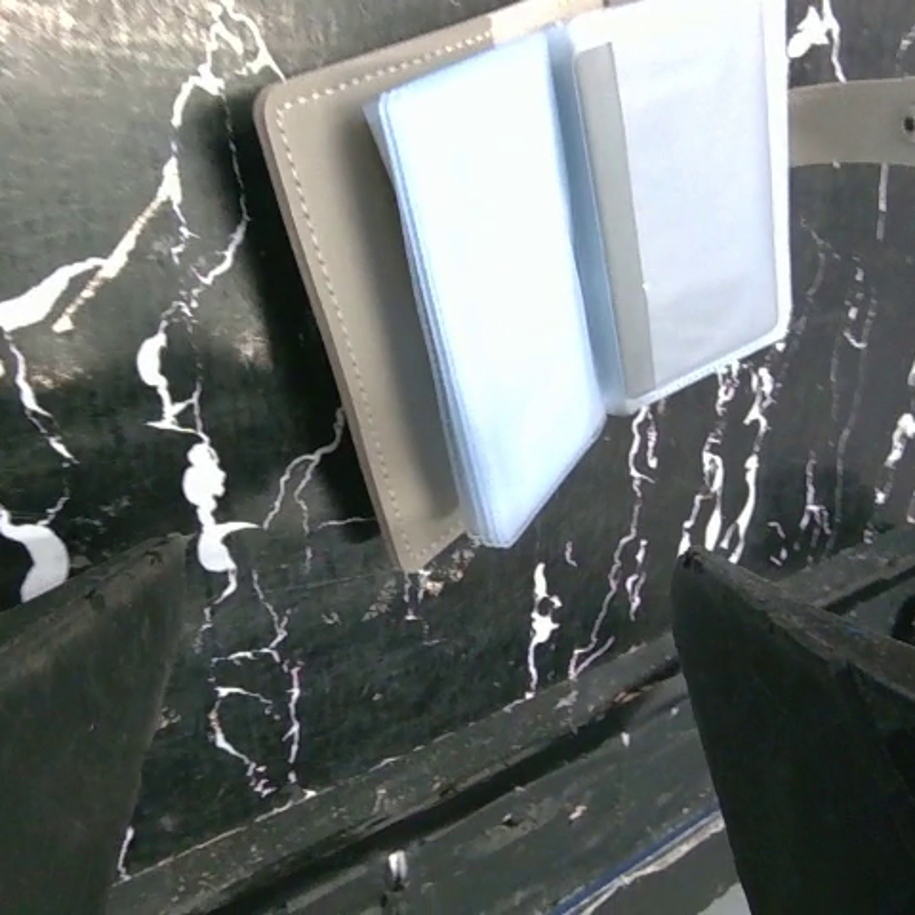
Which way is the small grey folding card holder at (x=639, y=100) from the gripper, left or right?
Answer:
Going by the photo, right.
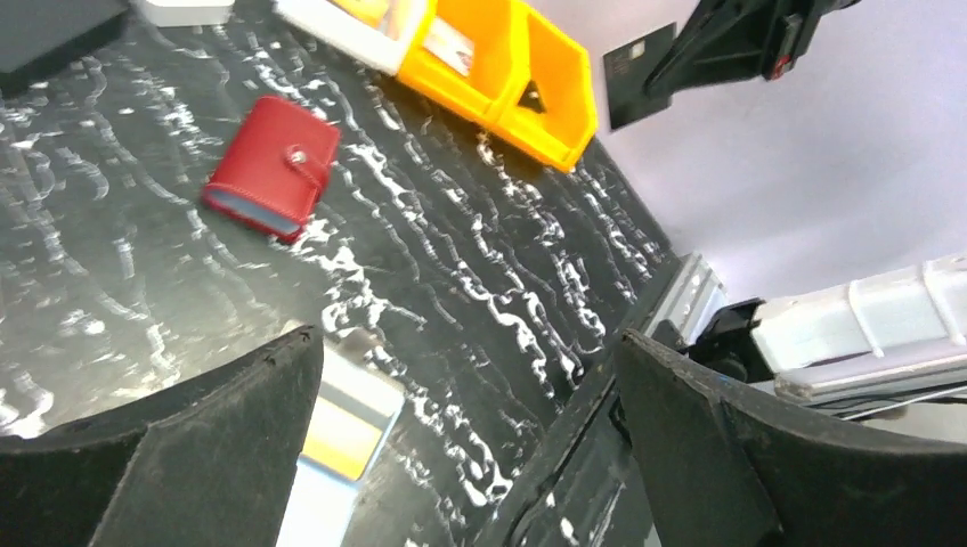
Which way is the card holder at (x=267, y=185) from the gripper, left or right?
Answer:
Going by the photo, left.
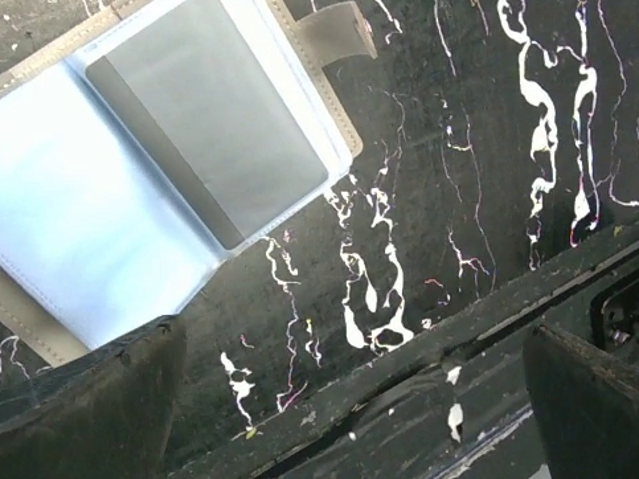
Which way is the small grey folding card holder at (x=77, y=192) from the gripper, left or right?
Answer:
Going by the photo, left.
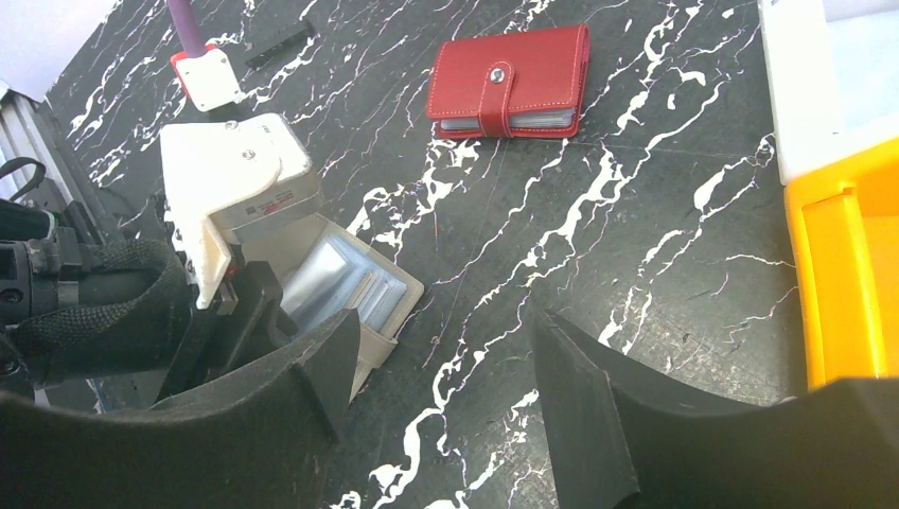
Which way is the orange bin at (x=844, y=196) from the gripper, left or right?
Answer:
Going by the photo, right.
